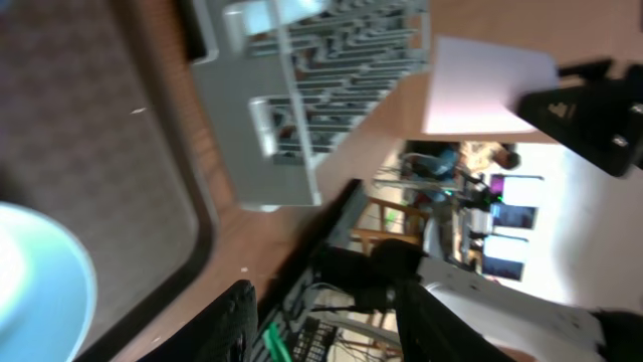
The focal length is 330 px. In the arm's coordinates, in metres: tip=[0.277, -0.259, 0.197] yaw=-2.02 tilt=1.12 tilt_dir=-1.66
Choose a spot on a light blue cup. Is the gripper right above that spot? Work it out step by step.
Light blue cup: pixel (47, 276)
Where the gripper would land: (53, 225)
Gap right in the image ≈ 0.005 m
Gap up in the image ≈ -0.035 m
Image right, in the arm's axes = (cos(yaw), sin(yaw)) = (cos(-2.02), sin(-2.02)) = (-0.434, -0.901)
Image up, in the arm's axes = (-sin(yaw), cos(yaw)) = (0.901, -0.434)
Move = gap right · image right + gap up · image up = 0.005 · (-0.434, -0.901) + (-0.035) · (0.901, -0.434) = (-0.034, 0.011) m
New position = tip + move = (0.277, -0.259) + (-0.034, 0.011) = (0.243, -0.248) m
Length of the move = √((-0.034)² + 0.011²) = 0.036 m
Lined up (within 0.02 m)? 0.036 ≥ 0.02, so no
